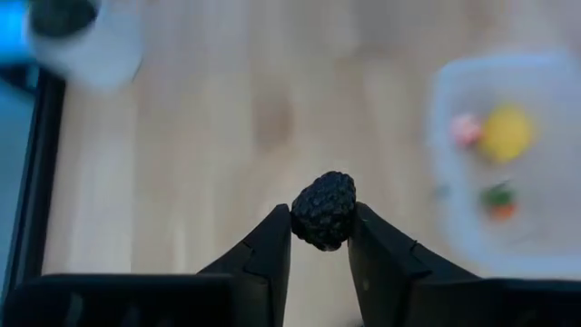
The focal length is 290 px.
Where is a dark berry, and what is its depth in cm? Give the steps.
Pixel: (323, 204)
Edge pixels: (323, 174), (323, 250)
Size in pixels = 250 - 174 = 76 px
Physical size: about 2.7 cm
Distance = focal length * physical size / size in pixels = 290 * 2.7 / 76 = 10.3 cm
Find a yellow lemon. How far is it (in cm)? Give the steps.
Pixel: (507, 128)
Edge pixels: (488, 118), (522, 152)
Size in pixels = sqrt((522 - 488)^2 + (152 - 118)^2) = 48 px
Physical size: about 4.4 cm
Distance = focal length * physical size / size in pixels = 290 * 4.4 / 48 = 26.6 cm
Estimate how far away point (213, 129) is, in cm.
36.1
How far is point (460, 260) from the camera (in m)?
0.290
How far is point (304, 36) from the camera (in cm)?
39.1
